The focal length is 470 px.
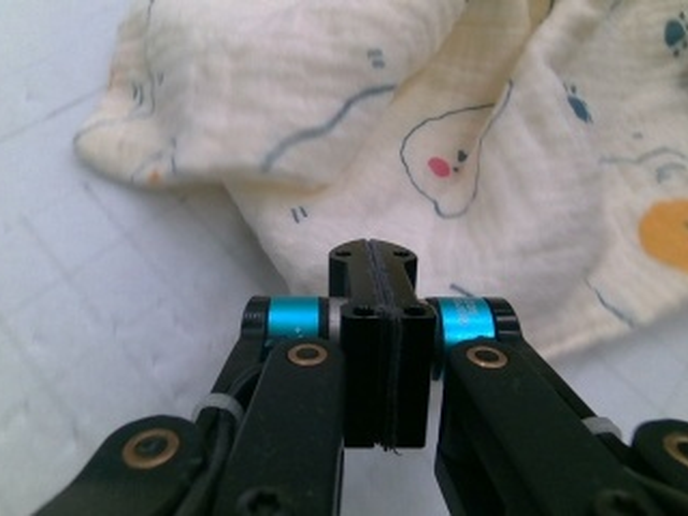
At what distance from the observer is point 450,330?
8.1cm

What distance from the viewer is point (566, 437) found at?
0.06 metres

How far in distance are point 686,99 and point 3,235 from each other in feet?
0.84

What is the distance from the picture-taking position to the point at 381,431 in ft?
0.27

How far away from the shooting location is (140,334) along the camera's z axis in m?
0.12

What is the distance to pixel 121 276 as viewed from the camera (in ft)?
0.43

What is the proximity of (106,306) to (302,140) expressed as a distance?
7.2 centimetres

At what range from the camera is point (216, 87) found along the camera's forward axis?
0.14 metres

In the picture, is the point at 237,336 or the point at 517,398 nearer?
the point at 517,398

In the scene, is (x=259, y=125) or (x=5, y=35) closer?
(x=259, y=125)

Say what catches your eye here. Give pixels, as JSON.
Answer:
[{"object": "cloth", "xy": [510, 162]}]

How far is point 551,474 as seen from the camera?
0.05 m

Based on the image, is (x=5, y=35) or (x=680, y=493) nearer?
(x=680, y=493)

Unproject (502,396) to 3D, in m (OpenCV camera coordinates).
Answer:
(0.021, 0.019, 0.064)

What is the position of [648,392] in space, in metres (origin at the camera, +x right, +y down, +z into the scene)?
(0.090, 0.040, 0.142)

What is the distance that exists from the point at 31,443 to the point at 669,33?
26.8 cm

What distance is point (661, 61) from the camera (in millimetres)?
198
